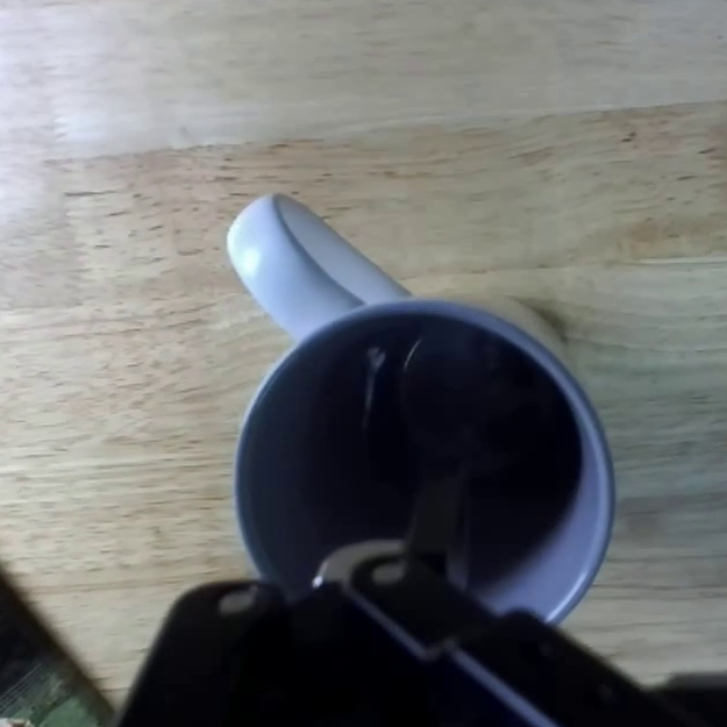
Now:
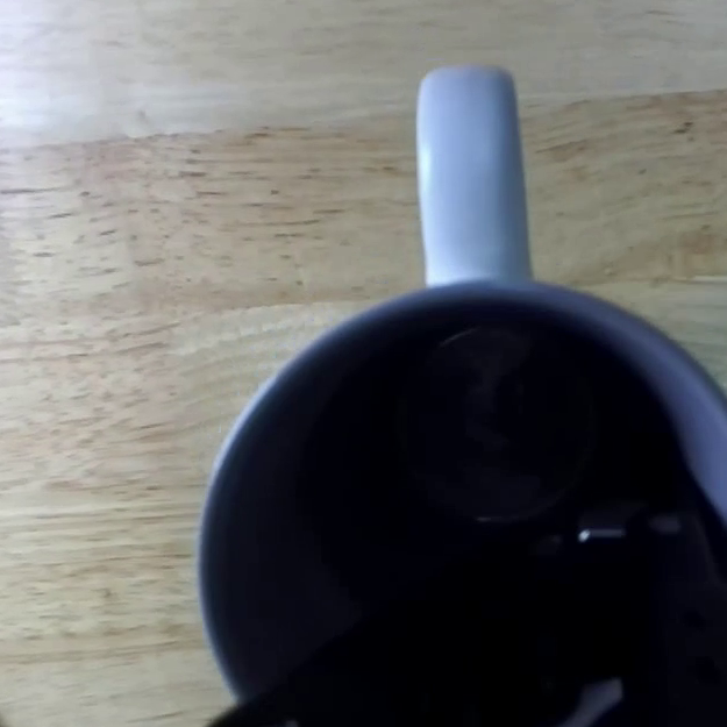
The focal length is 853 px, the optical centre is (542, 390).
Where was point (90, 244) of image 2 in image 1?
[141, 238]
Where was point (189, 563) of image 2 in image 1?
[224, 505]
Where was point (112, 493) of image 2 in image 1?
[160, 445]
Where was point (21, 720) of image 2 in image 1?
[84, 638]
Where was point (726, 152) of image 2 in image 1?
[664, 158]
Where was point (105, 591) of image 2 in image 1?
[155, 529]
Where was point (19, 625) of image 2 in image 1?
[82, 558]
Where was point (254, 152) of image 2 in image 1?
[276, 161]
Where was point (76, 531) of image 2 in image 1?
[130, 477]
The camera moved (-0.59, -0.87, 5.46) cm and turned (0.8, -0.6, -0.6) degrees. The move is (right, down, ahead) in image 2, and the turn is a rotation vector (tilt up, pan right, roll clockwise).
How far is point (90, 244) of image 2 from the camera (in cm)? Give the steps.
Same point in image 1: (141, 238)
Lens distortion: small
Corrected for the turn = (141, 238) rotated by (-0.8, 0.6, 0.6) degrees = (154, 247)
Shift in x = 154 - 90 = 64 px
Pixels from centre = 154 - 542 = -388 px
Depth = (focal length * move right - pixels from centre * move ahead) / shift = (853 * (-0.59) - (-388) * 5.46) / 64 = (-503.27 - (-2118.48)) / 64 = 1615.21 / 64 = 25.2 cm
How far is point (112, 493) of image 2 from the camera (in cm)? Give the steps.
Same point in image 1: (160, 445)
Lens distortion: small
Corrected for the turn = (160, 445) rotated by (-0.8, 0.6, 0.6) degrees = (170, 453)
Shift in x = 170 - 112 = 58 px
Pixels from centre = 170 - 542 = -372 px
Depth = (focal length * move right - pixels from centre * move ahead) / shift = (853 * (-0.59) - (-372) * 5.46) / 58 = (-503.27 - (-2031.12)) / 58 = 1527.85 / 58 = 26.3 cm
